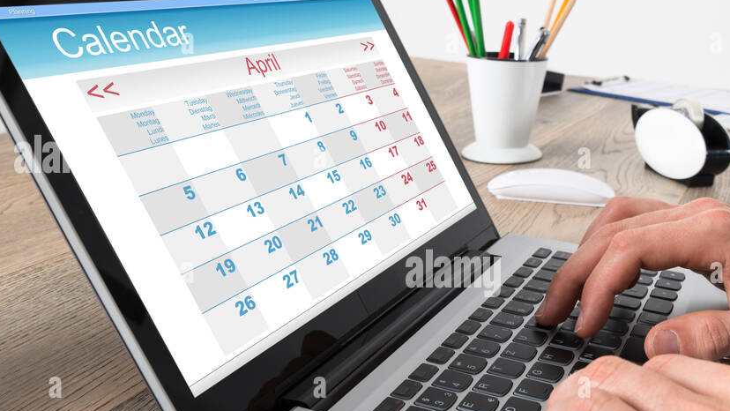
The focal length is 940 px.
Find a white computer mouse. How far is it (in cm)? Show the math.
Pixel: (551, 187)
Endpoints: (488, 182), (614, 192)
Apparent size = sqrt((614 - 488)**2 + (192 - 182)**2) = 126 px
Physical size ~ 10.2 cm
Depth = focal length * physical size / apparent size = 940 * 10.2 / 126 = 76.1 cm
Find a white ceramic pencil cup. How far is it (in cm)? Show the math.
Pixel: (503, 109)
Endpoints: (498, 164), (509, 60)
Apparent size = sqrt((509 - 498)**2 + (164 - 60)**2) = 105 px
Physical size ~ 9.5 cm
Depth = focal length * physical size / apparent size = 940 * 9.5 / 105 = 85.0 cm
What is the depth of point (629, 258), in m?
0.52
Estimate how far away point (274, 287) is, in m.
0.46
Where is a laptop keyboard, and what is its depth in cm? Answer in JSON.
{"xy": [495, 396], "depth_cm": 46.1}
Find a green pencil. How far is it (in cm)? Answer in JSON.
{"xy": [477, 17], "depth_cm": 82.1}
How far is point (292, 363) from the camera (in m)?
0.46
